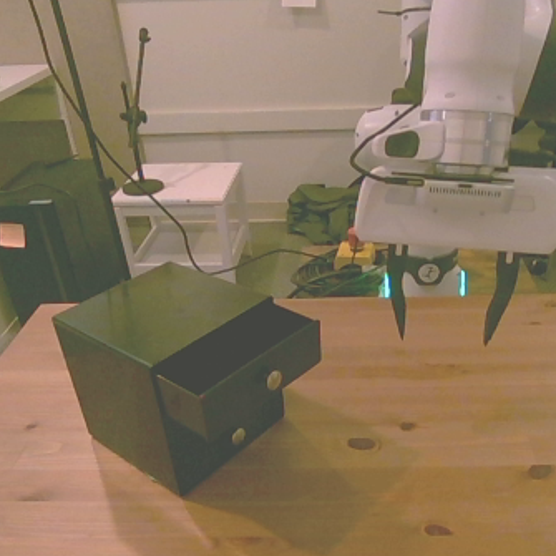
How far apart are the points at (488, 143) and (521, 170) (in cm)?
5.6
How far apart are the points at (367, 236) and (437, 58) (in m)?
0.168
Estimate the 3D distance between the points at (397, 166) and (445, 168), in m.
0.044
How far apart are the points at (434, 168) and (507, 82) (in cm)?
9.5
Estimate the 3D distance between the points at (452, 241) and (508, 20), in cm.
19.2
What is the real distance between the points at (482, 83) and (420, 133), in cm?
6.5
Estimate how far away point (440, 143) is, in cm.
57.6
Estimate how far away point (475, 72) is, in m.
0.555
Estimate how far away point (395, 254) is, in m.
0.639
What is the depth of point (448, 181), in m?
0.596
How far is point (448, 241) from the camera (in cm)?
62.1
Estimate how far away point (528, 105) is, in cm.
65.3
